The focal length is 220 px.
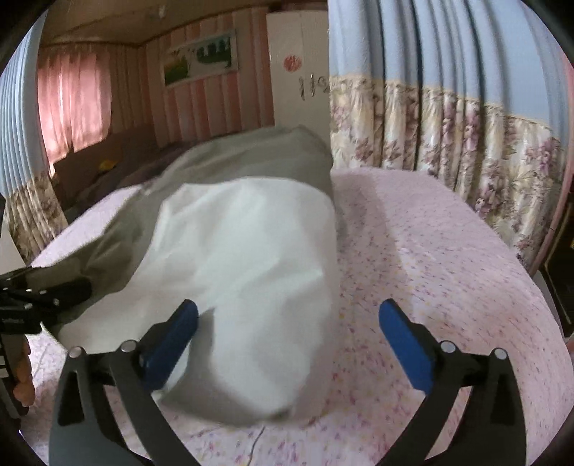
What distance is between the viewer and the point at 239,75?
97.50 inches

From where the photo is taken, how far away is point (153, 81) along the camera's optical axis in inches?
95.98

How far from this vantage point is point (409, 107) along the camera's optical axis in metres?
0.422

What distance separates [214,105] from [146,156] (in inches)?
49.85

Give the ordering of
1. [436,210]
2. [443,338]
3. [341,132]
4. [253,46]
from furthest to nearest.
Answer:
[253,46] > [341,132] > [436,210] > [443,338]

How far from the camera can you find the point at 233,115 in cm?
284.8

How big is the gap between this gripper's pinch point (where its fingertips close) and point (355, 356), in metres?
0.074

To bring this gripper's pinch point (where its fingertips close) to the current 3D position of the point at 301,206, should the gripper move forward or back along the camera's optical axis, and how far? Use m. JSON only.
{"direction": "forward", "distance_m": 0.022}

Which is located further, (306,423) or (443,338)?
(443,338)

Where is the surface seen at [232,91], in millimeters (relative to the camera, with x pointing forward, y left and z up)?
(2630, 799, 2074)

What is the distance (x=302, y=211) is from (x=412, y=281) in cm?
13.8

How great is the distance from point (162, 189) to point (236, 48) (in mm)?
3352

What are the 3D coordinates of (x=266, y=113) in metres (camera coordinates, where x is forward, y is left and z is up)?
(2.814, 0.304, 1.743)

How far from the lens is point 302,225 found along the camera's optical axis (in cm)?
13.4

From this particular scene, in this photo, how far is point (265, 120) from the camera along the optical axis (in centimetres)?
286.9

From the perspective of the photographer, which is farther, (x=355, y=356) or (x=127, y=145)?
(x=127, y=145)

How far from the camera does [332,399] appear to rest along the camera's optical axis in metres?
0.115

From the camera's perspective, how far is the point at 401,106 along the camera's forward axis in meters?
0.409

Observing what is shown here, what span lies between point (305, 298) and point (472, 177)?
64.8 centimetres

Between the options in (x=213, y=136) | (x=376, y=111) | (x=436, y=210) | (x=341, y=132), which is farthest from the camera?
(x=213, y=136)

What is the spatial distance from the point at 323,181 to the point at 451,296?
0.171 meters

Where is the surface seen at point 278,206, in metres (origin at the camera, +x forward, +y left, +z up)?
(0.149, 0.006, 0.020)

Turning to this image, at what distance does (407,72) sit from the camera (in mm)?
365

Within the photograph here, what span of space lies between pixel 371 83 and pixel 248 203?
464 mm

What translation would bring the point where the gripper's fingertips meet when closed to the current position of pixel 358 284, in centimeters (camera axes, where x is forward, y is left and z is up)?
(7.4, -6.7, -1.1)

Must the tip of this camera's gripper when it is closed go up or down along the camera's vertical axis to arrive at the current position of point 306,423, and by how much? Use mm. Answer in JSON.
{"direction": "down", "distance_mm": 83}

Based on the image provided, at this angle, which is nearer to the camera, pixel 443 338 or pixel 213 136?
pixel 443 338
